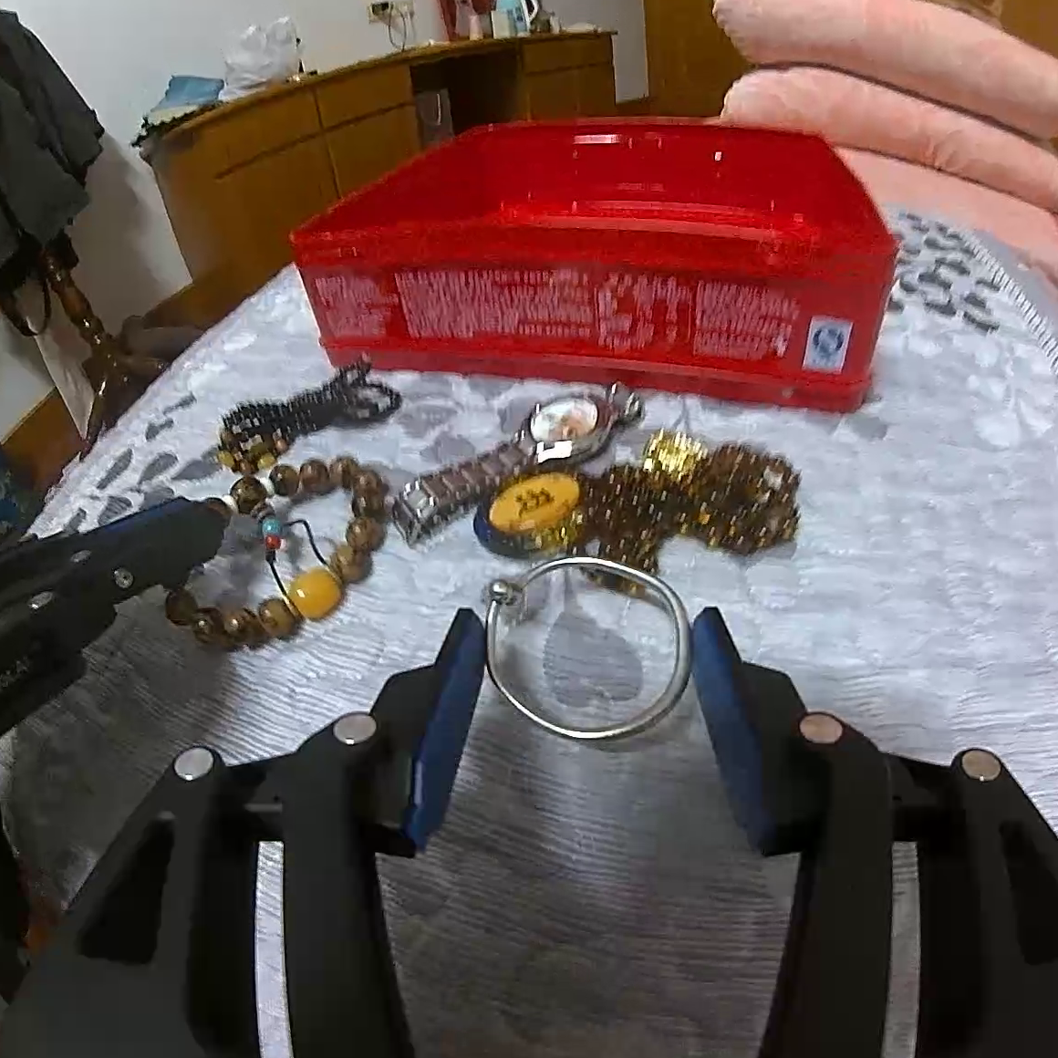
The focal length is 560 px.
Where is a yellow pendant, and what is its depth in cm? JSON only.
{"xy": [315, 591], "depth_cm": 14.8}
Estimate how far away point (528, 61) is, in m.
1.780
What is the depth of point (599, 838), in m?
0.105
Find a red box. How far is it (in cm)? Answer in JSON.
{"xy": [725, 262], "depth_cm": 16.7}
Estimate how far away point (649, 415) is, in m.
0.202
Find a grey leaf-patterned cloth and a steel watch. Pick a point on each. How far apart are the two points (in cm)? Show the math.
Grey leaf-patterned cloth: at (999, 575), depth ≈ 14.0 cm
Steel watch: at (568, 427), depth ≈ 18.8 cm
Difference in the image plane ≈ 14.3 cm
Depth difference = 18.8 − 14.0 = 4.8 cm
Total distance = √(difference in the image plane² + depth difference²) = √(14.3² + 4.8²) = 15.1 cm
